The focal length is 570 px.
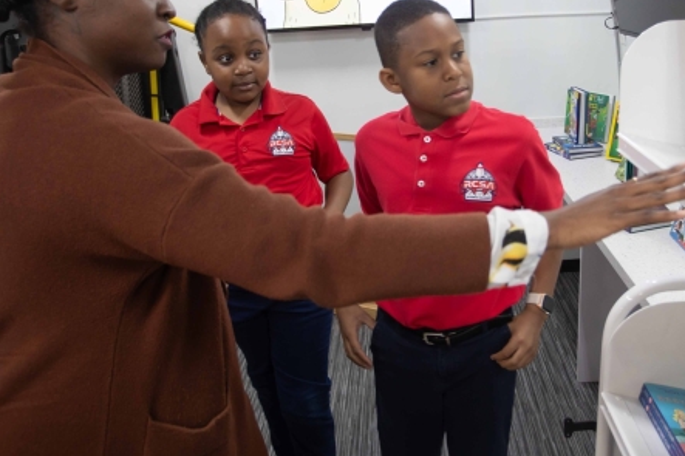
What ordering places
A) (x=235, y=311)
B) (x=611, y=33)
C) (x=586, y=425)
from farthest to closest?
(x=611, y=33) > (x=586, y=425) > (x=235, y=311)

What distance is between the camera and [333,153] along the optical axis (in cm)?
201

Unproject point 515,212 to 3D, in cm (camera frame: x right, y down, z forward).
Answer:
(24, -2, 76)

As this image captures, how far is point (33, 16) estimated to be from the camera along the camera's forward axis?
95cm

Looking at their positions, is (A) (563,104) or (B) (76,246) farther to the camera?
(A) (563,104)

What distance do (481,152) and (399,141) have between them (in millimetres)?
218

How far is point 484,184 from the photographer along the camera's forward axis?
1.31 m

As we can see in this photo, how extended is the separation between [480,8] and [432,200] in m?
2.62

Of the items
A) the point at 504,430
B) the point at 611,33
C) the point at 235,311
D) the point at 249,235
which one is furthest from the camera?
the point at 611,33

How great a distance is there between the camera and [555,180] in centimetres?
138

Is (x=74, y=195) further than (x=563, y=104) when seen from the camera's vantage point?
No

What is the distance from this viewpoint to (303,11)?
11.9 ft

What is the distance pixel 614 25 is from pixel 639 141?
114 inches

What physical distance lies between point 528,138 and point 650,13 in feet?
5.63

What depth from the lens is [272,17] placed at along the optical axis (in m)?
3.68

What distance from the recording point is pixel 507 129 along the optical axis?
4.38 feet

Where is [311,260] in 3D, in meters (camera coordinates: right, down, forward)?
(-0.03, 0.04, 0.76)

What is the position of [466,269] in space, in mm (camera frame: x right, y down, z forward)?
(166, 54, 749)

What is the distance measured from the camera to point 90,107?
834 mm

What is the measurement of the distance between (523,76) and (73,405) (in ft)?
11.0

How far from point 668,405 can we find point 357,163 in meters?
0.96

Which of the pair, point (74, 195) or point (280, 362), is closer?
point (74, 195)

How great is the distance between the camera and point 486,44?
3567 mm
